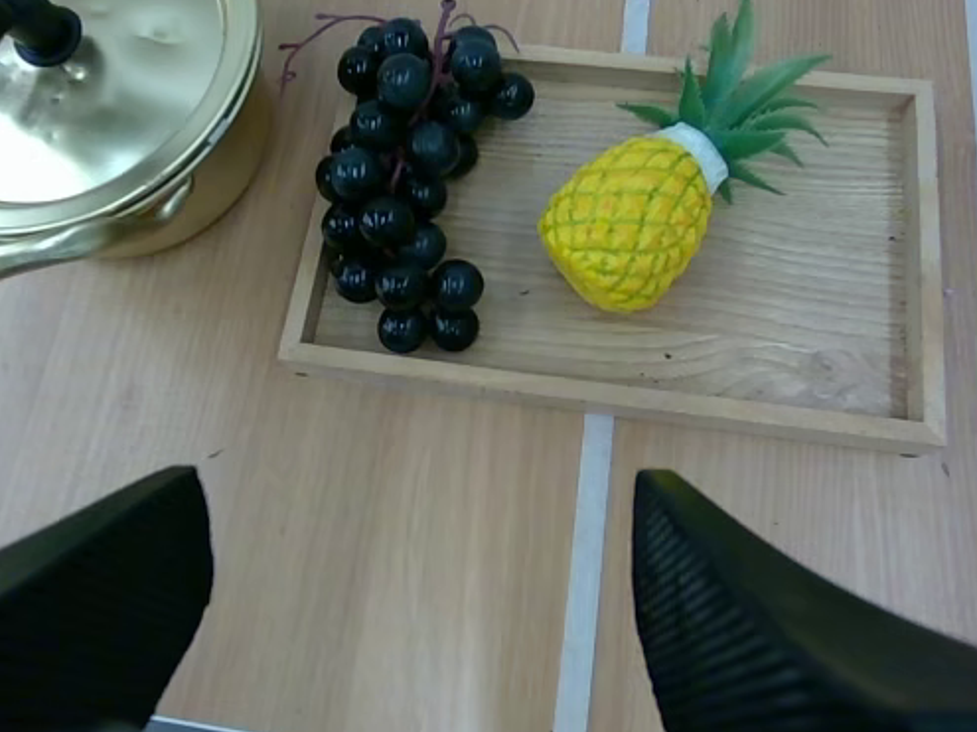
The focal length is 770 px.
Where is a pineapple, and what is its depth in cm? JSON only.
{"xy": [626, 223], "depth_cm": 27.4}
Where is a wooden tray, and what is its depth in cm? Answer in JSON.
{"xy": [802, 328], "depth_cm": 31.6}
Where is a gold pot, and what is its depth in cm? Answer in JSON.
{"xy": [109, 154], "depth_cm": 29.2}
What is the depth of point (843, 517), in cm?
30.0
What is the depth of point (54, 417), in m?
0.34
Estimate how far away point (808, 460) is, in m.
0.31
